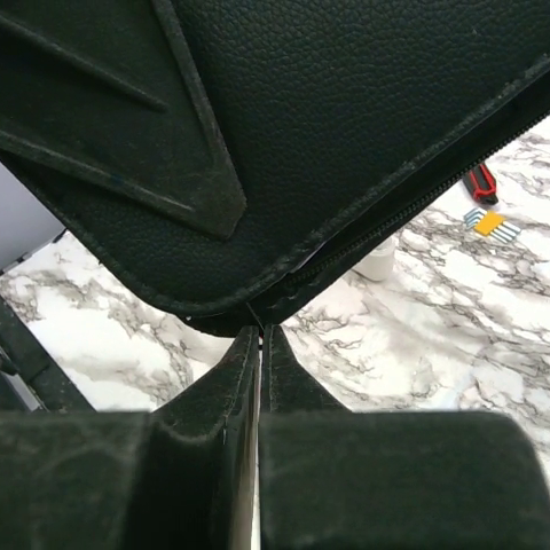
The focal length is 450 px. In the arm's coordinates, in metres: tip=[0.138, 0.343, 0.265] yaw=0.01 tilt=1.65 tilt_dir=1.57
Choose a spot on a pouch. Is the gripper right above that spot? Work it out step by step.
Pouch: pixel (347, 116)
Where the gripper would land: (263, 336)
Error right in the picture ≈ 0.033 m
Error up in the picture ≈ 0.022 m
Picture right, in the arm's axes = (cos(yaw), sin(yaw)) = (cos(0.01), sin(0.01)) = (1.000, 0.010)
Picture up, in the arm's axes = (-sin(yaw), cos(yaw)) = (-0.010, 1.000)
Move = error right × picture right + error up × picture up = 0.033 × (1.000, 0.010) + 0.022 × (-0.010, 1.000) = (0.033, 0.022) m
New position = tip + move = (0.138, 0.343) + (0.033, 0.022) = (0.171, 0.365) m
Distance to move = √(0.033² + 0.022²) = 0.040 m
Lined up (within 0.02 m)? 0.040 ≥ 0.02, so no
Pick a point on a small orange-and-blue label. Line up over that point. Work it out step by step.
Small orange-and-blue label: pixel (492, 224)
Where the gripper would land: (263, 336)
Error right in the picture ≈ 0.217 m
Error up in the picture ≈ 0.313 m
Picture right, in the arm's axes = (cos(yaw), sin(yaw)) = (cos(0.01), sin(0.01)) = (1.000, 0.010)
Picture up, in the arm's axes = (-sin(yaw), cos(yaw)) = (-0.010, 1.000)
Move = error right × picture right + error up × picture up = 0.217 × (1.000, 0.010) + 0.313 × (-0.010, 1.000) = (0.214, 0.315) m
New position = tip + move = (0.138, 0.343) + (0.214, 0.315) = (0.352, 0.658) m
Distance to move = √(0.214² + 0.315²) = 0.381 m
Lined up before the move (within 0.02 m)? 0.381 ≥ 0.02, so no
